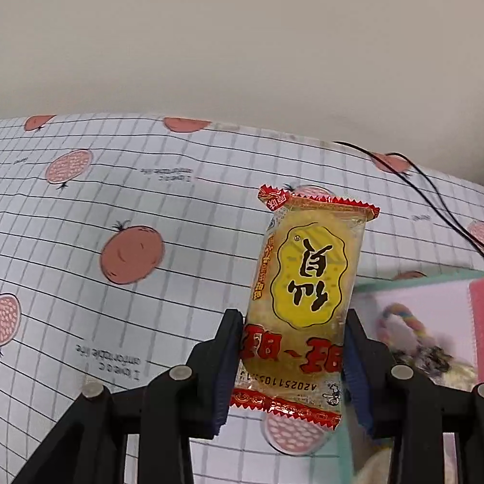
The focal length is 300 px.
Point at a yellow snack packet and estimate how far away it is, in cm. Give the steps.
Position in the image: (289, 368)
Opposite edges: (250, 296), (346, 314)
Size in pixels = sqrt((346 - 250)**2 + (314 - 296)**2) = 98 px
Physical size ~ 3.7 cm
Distance from the camera = focal length * physical size / size in pixels = 300 * 3.7 / 98 = 11.3 cm
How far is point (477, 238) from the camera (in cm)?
35.4
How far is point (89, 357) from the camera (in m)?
0.206
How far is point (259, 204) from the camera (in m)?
0.318
